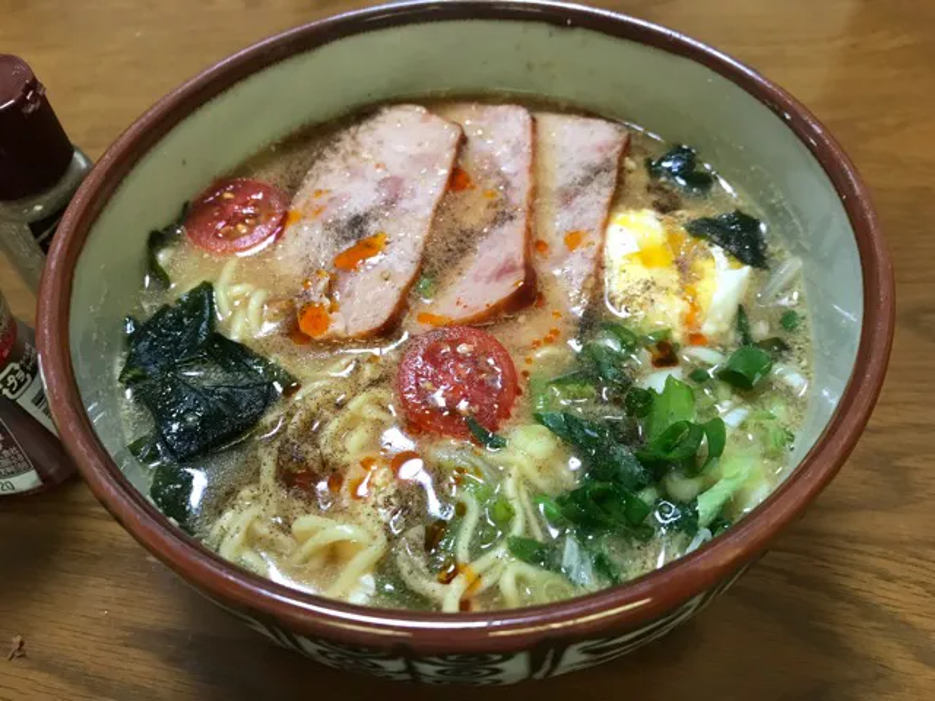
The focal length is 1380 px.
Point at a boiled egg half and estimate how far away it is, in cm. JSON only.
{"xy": [671, 278], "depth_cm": 32.4}
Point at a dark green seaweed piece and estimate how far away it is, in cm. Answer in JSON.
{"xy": [202, 411], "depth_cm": 30.3}
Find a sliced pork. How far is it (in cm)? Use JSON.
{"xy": [364, 222], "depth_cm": 33.9}
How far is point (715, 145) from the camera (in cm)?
34.4
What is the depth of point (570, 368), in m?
0.313
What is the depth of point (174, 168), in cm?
33.0
